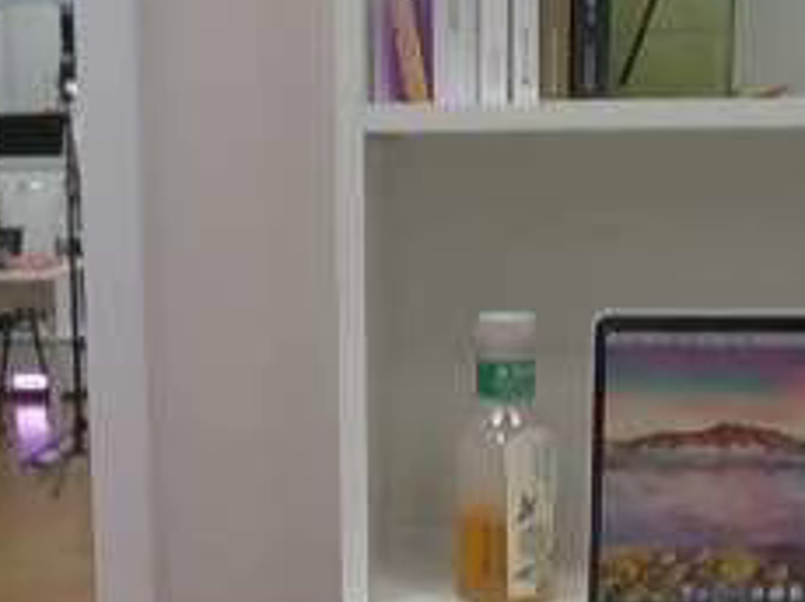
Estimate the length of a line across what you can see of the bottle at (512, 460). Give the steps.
Physical size ≈ 6.4 cm
Opposite edges: (460, 460), (554, 460)
Size in the image = 554 - 460 = 94 px
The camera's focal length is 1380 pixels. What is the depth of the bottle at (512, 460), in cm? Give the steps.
Depth = focal length · physical size / size in the image = 1380 · 6.4 / 94 = 94.0 cm
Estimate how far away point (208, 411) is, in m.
1.200
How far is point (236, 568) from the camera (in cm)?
122.1
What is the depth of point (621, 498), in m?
0.863
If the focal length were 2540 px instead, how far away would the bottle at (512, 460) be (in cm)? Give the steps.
Depth = focal length · physical size / size in the image = 2540 · 6.4 / 94 = 172.9 cm
